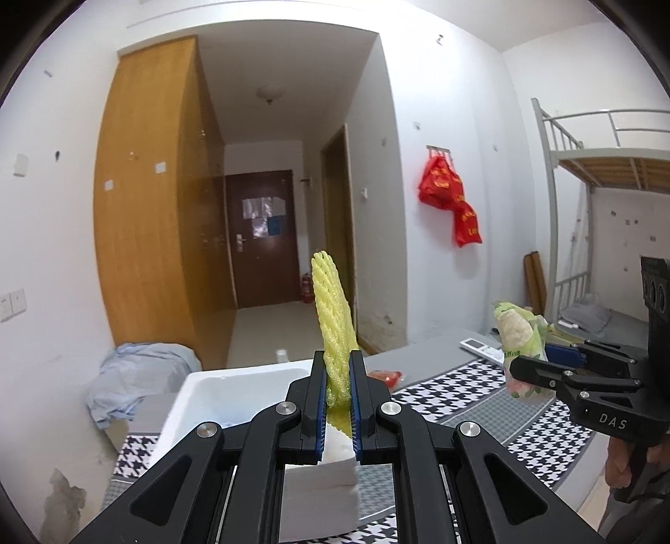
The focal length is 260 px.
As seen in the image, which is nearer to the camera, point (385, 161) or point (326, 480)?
point (326, 480)

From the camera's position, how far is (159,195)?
1074mm

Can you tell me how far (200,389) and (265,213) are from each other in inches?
147.38

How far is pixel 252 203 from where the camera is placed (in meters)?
3.573

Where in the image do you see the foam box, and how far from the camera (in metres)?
(235, 389), 0.295 metres

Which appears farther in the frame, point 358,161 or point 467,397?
point 358,161

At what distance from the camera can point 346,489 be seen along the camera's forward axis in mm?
176

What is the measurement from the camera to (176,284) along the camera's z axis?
120.8 cm

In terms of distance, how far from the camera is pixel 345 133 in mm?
1998

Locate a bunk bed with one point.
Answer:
[611, 157]

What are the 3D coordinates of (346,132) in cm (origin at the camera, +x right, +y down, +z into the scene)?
(8.4, -141.4, 198.8)

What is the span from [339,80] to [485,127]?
1391mm

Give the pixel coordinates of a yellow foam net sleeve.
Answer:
(332, 317)

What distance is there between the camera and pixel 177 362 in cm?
110.4

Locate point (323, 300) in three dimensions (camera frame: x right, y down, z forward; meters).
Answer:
(-0.008, 0.005, 0.146)

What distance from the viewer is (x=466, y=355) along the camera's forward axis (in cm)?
59.5

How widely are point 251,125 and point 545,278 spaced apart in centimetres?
386.6

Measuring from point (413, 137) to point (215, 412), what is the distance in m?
1.662

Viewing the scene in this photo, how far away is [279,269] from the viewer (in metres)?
3.905

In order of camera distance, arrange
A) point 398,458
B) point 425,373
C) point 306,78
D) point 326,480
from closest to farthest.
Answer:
point 398,458 < point 326,480 < point 425,373 < point 306,78
